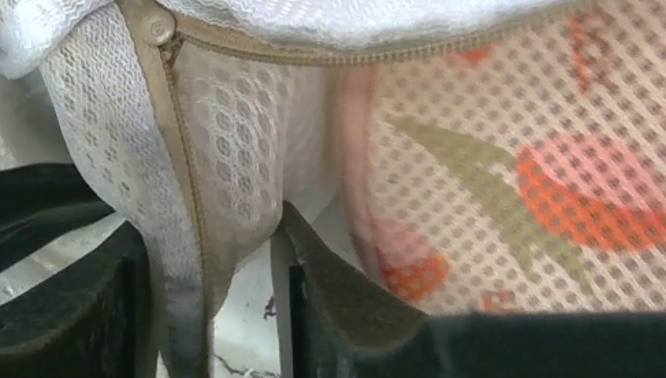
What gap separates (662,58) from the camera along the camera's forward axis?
0.370ft

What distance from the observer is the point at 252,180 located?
0.119 m

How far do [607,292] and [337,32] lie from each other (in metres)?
0.074

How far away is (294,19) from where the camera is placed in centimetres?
10.0

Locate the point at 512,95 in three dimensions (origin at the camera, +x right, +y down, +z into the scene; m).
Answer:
(0.035, -0.019, 0.122)

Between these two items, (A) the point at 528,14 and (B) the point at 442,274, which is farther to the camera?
(B) the point at 442,274

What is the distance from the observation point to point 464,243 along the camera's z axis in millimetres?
129

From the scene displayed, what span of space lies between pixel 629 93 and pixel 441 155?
35 millimetres

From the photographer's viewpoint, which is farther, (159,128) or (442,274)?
(442,274)

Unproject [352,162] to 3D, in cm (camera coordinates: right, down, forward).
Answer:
(0.4, -0.6, 13.3)

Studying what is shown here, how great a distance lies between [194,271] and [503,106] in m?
0.070

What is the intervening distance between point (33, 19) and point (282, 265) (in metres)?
0.070

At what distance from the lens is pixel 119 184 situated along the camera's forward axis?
11.2 centimetres

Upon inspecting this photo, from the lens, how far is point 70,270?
3.73 inches

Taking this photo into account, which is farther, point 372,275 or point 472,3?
point 372,275

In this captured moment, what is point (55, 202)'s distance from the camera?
12.5 cm

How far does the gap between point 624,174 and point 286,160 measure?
65 mm

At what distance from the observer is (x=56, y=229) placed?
0.148m

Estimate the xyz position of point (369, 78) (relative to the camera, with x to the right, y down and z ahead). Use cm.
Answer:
(0.8, -2.4, 12.7)

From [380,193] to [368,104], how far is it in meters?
0.019

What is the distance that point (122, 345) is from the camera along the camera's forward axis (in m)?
0.101
